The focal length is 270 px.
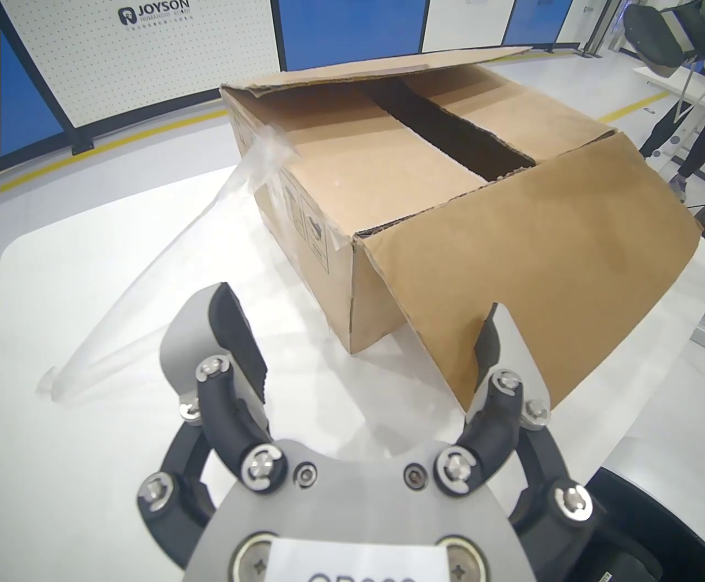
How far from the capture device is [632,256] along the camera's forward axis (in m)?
0.184

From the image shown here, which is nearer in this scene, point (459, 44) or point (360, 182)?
point (360, 182)

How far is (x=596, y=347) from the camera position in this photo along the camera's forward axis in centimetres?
15.4

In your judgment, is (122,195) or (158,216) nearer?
(158,216)

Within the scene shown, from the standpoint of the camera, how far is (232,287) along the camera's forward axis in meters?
0.312

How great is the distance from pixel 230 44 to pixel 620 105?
148.47 inches

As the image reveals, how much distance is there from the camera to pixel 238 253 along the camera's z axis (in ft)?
1.118

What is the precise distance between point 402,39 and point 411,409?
3193mm

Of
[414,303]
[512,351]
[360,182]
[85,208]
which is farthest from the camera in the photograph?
[85,208]

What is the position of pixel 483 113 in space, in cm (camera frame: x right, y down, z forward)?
(12.2, -17.5, 25.1)

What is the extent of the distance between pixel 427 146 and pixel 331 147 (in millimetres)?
77

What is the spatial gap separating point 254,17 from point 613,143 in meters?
2.379

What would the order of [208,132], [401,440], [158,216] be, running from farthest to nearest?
[208,132] > [158,216] > [401,440]

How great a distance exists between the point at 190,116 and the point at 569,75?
415.9cm

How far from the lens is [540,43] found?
3225mm

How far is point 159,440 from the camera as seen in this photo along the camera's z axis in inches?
8.61

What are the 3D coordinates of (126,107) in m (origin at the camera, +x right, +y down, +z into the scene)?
(-1.507, -1.182, 1.573)

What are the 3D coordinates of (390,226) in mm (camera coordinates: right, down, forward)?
(18, -36, 147)

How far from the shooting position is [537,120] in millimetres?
241

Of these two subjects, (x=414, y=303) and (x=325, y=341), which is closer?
(x=414, y=303)

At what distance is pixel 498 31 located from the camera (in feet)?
9.034

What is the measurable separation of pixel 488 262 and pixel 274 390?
214mm

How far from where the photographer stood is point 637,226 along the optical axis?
194 millimetres
